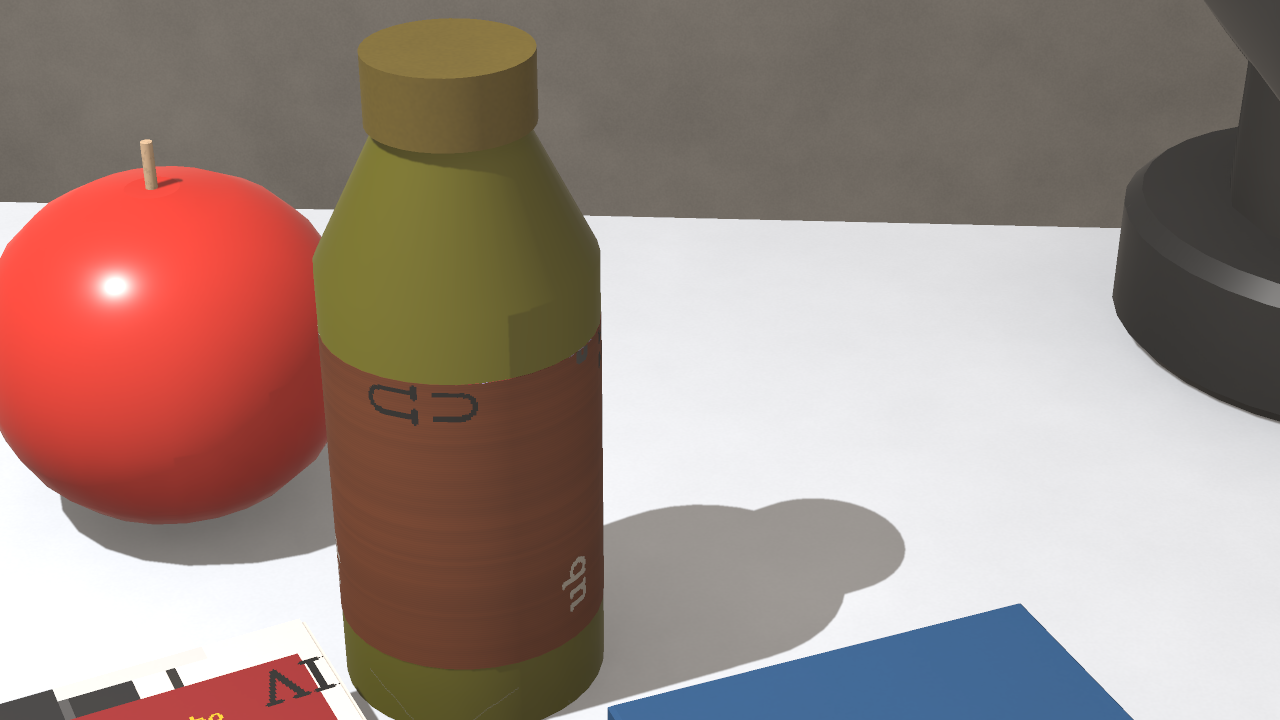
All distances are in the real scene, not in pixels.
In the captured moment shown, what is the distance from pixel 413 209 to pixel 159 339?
8.6cm

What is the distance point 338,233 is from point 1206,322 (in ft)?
0.754

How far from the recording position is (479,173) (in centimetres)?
33.0

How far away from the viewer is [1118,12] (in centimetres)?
66.3

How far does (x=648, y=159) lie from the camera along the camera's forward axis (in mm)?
698

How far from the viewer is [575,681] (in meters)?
0.378

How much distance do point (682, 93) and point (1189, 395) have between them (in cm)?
25.5

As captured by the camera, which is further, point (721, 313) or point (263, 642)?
point (721, 313)

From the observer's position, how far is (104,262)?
0.394 metres

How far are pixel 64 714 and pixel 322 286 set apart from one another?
87mm

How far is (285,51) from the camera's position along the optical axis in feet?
2.250

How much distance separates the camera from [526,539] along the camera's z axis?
35.4 centimetres

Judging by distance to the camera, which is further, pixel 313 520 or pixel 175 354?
pixel 313 520

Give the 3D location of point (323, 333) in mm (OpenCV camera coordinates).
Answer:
(-55, -5, 347)

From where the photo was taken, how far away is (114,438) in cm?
39.4

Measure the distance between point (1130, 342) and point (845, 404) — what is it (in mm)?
82

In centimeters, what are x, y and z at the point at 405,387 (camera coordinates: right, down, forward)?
(-4.0, 0.5, 33.7)

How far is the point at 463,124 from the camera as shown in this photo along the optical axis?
324 millimetres

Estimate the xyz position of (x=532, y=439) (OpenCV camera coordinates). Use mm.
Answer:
(-19, 14, 345)

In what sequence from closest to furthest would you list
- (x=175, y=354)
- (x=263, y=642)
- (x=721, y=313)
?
(x=263, y=642), (x=175, y=354), (x=721, y=313)

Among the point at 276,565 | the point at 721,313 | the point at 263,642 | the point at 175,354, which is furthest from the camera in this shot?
the point at 721,313

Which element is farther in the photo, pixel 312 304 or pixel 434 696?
pixel 312 304

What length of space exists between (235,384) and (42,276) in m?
0.044
